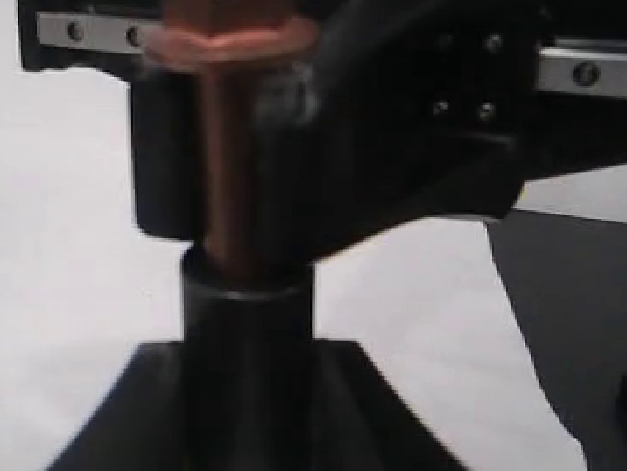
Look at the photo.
Prompt: Work out how far point (298, 146) is from point (405, 408). Give it in centimetres. A rough figure will do. Reply in plain English.
Response: The distance is about 3 cm.

Prompt: How much is the distance from point (27, 39) to point (606, 316)? Give it in centimetres. A rough figure will do. Reply in plain English.
Response: roughly 46 cm

Prompt: does point (405, 408) sit closer to the lens than point (606, 316) does
Response: yes

Prompt: Distance from point (253, 309) to point (49, 189)? Give it in centimetres. A rough figure will do. Reply in plain English.
Response: Just about 54 cm.

Prompt: How far into the scene is point (298, 146), counting from the camera? Give it in centimetres. A rough figure will do. Reply in plain English.
Response: The camera is 10 cm from point (298, 146).

Prompt: Along the viewing direction, how far away is point (27, 39)? Give it in centimetres. A rough figure will do. Reply in plain English.
Response: It's roughly 18 cm from the lens.

Prompt: Note to self: check how much farther point (482, 440) is from the camera than point (253, 309). Give it in centimetres. A rough figure will do. Reply in plain English.
Response: By about 31 cm.

